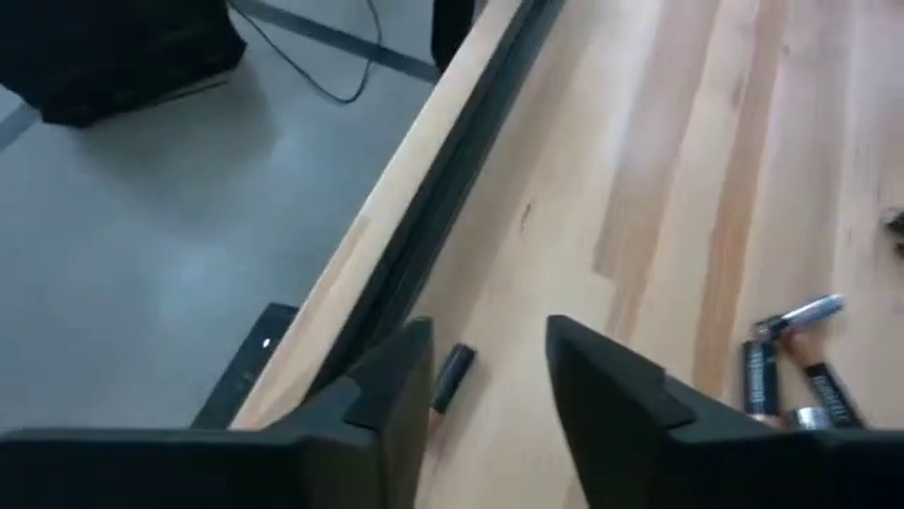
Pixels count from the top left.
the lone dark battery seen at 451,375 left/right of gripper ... left
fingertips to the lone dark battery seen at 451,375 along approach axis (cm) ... 6.2
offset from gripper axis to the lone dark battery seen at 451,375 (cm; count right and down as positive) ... -1.2, 5.3
